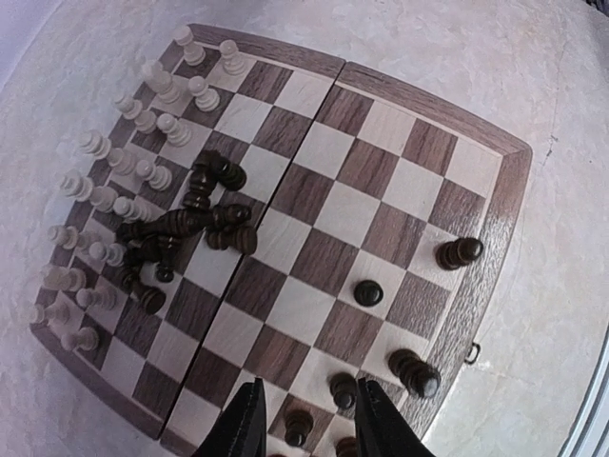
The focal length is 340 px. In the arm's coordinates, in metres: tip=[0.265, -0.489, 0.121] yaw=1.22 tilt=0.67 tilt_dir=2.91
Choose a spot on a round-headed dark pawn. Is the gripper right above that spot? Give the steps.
Round-headed dark pawn: at (366, 292)
Going straight down, the gripper lands at: (324, 352)
Offset right in the picture ~ 0.024 m
Offset up in the picture ~ 0.033 m
Picture right, in the arm's axes = (cos(yaw), sin(yaw)) = (cos(1.22), sin(1.22)) = (0.344, 0.939)
Picture up, in the arm's axes = (-sin(yaw), cos(yaw)) = (-0.939, 0.344)
Move = offset right * picture right + offset up * picture up = 0.024 * (0.344, 0.939) + 0.033 * (-0.939, 0.344) = (-0.023, 0.034) m
New position = tip + move = (0.265, -0.489) + (-0.023, 0.034) = (0.242, -0.455) m
Distance to move = sqrt((-0.023)**2 + 0.034**2) = 0.041 m
Lined up (within 0.02 m)? 0.041 >= 0.02, so no
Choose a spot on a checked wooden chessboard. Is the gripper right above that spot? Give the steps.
Checked wooden chessboard: at (368, 170)
Going straight down, the gripper lands at: (324, 352)
Offset right in the picture ~ 0.030 m
Offset up in the picture ~ 0.104 m
Picture right, in the arm's axes = (cos(yaw), sin(yaw)) = (cos(1.22), sin(1.22)) = (0.344, 0.939)
Picture up, in the arm's axes = (-sin(yaw), cos(yaw)) = (-0.939, 0.344)
Move = offset right * picture right + offset up * picture up = 0.030 * (0.344, 0.939) + 0.104 * (-0.939, 0.344) = (-0.087, 0.064) m
New position = tip + move = (0.265, -0.489) + (-0.087, 0.064) = (0.178, -0.425) m
Distance to move = sqrt((-0.087)**2 + 0.064**2) = 0.108 m
Lined up (within 0.02 m)? 0.108 >= 0.02, so no
